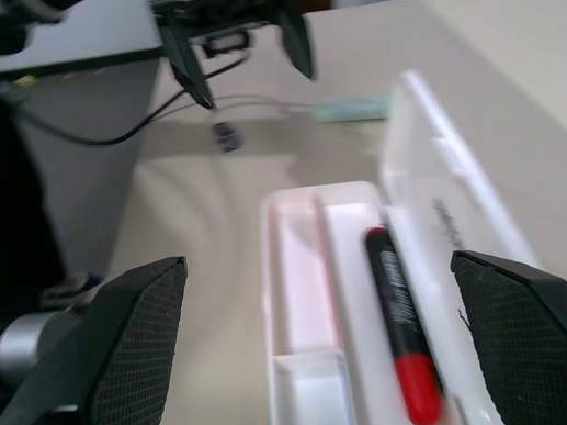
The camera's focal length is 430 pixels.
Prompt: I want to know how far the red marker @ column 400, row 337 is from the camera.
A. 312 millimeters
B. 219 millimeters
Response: B

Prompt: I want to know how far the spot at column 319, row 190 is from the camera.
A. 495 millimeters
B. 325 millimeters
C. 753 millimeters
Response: B

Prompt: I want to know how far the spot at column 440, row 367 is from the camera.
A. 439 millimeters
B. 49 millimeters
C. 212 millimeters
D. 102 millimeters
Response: C

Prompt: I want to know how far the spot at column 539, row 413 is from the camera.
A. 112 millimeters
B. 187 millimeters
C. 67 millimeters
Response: C

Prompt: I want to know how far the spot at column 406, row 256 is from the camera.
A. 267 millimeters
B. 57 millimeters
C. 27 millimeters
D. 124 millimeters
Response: A

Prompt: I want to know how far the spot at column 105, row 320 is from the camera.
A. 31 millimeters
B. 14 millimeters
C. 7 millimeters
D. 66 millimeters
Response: D

